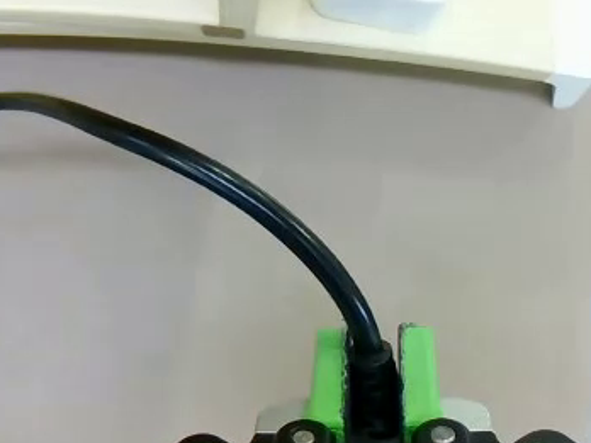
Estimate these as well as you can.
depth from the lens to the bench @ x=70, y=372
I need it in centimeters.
33.3 cm.
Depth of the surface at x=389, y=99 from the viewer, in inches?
14.3 in.
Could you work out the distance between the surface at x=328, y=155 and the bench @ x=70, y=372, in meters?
0.196 m.
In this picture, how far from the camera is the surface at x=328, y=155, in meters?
0.357 m.
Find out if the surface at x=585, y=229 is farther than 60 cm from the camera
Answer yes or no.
No.
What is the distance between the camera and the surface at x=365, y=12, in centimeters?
30.2 cm.
